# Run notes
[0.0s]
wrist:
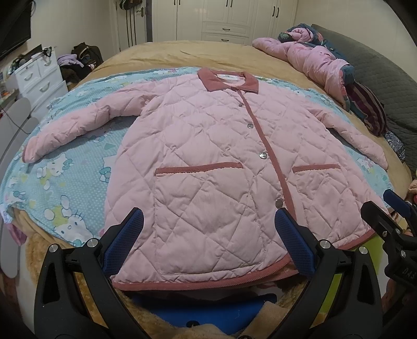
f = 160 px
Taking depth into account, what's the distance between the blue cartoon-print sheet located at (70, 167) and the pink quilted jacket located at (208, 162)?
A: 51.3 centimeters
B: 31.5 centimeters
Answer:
B
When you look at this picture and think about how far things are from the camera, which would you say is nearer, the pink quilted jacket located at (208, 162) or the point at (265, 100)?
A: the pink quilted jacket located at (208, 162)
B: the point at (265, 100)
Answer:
A
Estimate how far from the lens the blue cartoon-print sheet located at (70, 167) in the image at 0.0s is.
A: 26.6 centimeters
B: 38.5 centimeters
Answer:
A
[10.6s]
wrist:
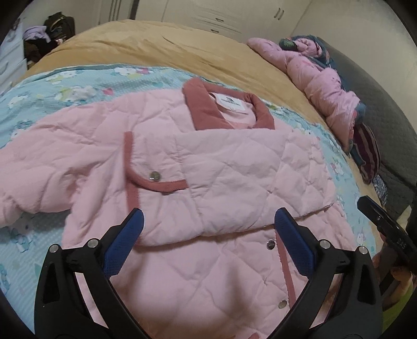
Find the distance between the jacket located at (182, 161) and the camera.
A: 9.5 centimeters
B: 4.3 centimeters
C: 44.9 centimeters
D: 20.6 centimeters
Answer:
D
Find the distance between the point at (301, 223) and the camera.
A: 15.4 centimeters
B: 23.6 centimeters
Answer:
B
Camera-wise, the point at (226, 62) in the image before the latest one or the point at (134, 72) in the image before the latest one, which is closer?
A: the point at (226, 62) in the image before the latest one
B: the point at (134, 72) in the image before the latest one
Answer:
B
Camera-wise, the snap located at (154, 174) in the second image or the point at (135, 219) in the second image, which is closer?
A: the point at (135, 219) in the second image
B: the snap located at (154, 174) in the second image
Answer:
A
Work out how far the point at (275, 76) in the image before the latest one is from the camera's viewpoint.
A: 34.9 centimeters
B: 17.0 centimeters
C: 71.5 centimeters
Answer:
C
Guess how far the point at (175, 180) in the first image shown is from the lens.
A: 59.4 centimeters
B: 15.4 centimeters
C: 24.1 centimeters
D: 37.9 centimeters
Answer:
C
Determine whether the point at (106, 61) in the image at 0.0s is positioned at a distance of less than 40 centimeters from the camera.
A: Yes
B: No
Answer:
B
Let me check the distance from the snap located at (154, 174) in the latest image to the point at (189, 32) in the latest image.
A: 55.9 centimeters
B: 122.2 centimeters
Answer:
B
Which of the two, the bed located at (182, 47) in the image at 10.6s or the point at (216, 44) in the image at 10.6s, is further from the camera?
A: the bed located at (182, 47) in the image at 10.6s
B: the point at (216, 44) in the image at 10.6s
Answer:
B
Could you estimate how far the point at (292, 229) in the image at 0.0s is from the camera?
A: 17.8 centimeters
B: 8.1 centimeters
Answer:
B
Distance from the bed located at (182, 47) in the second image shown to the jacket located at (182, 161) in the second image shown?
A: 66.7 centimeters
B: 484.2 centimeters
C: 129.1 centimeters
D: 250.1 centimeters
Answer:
A
